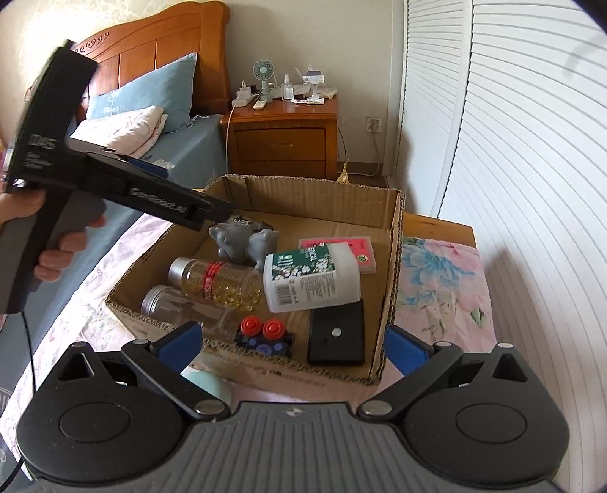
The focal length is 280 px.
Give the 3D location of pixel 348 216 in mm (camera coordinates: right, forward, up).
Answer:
(73, 376, 60)

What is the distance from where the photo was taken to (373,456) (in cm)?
4.0

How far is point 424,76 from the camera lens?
803mm

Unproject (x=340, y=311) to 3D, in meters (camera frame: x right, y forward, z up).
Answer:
(0.044, 0.265, -0.048)

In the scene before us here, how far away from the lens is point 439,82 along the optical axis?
66.8 centimetres

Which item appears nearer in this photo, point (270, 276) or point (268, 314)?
point (270, 276)

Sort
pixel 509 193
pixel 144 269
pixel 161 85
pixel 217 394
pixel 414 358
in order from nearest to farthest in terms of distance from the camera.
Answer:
pixel 414 358
pixel 217 394
pixel 144 269
pixel 509 193
pixel 161 85

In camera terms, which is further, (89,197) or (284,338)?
(284,338)

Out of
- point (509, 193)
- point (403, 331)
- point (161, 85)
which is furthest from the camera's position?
point (161, 85)

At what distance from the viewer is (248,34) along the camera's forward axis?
104.7 cm

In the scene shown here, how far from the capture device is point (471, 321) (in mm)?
267

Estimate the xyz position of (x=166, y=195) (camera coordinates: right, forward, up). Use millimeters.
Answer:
(-72, 145, 37)

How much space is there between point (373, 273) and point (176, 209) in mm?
226

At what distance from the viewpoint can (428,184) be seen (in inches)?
35.31

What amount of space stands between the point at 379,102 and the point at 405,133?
24.0cm

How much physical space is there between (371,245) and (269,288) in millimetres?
147

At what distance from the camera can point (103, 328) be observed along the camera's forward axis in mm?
298

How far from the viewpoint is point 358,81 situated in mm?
1193

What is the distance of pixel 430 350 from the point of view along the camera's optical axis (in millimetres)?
95

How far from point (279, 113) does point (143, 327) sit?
1.015 meters

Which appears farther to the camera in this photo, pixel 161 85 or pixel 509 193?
pixel 161 85

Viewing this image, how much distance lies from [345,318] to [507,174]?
403 mm

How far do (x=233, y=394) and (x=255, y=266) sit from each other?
0.463ft
